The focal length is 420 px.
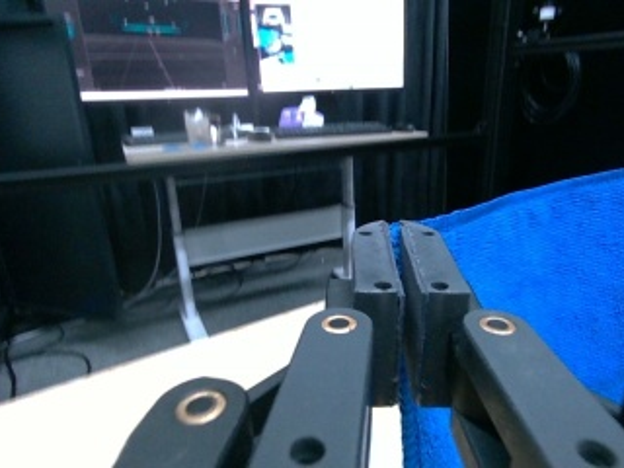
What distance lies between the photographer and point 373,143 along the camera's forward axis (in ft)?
4.224

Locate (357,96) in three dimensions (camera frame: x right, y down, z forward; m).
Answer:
(0.249, -0.736, 2.245)

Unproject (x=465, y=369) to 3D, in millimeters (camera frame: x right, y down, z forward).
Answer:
(26, 23, 70)

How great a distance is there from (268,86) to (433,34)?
1.220 meters

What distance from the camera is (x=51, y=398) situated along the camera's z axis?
17.26 inches

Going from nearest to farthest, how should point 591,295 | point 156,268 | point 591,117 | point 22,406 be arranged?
1. point 591,295
2. point 22,406
3. point 591,117
4. point 156,268

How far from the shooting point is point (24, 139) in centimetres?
145.2

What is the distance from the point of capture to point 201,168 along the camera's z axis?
3.510 ft

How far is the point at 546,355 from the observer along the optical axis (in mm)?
61

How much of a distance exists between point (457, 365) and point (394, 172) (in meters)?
2.457

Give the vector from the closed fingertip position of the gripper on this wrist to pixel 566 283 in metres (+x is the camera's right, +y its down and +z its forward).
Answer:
(0.090, 0.015, 0.063)

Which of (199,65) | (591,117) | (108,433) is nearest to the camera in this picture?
(108,433)

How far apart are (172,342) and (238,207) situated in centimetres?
71.4

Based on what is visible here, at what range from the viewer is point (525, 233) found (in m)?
0.169

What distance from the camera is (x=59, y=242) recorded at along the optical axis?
152.6 centimetres

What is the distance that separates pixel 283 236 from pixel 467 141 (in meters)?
0.846

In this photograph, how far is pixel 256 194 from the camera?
82.37 inches

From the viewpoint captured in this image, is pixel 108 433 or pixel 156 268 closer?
pixel 108 433

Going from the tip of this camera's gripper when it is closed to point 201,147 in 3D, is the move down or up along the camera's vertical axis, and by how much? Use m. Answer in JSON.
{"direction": "up", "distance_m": 0.254}

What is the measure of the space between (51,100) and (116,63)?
8.65 inches

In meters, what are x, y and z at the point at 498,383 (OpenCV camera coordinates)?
(0.026, 0.021, 0.056)

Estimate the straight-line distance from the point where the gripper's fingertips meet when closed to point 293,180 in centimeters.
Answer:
207.1

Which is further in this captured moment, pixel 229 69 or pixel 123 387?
pixel 229 69

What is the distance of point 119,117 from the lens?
1.786 metres

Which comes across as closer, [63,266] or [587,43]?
[587,43]

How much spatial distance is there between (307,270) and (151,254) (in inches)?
28.68

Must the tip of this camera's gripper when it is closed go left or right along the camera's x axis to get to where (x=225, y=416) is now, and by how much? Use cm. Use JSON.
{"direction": "left", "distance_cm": 3.2}
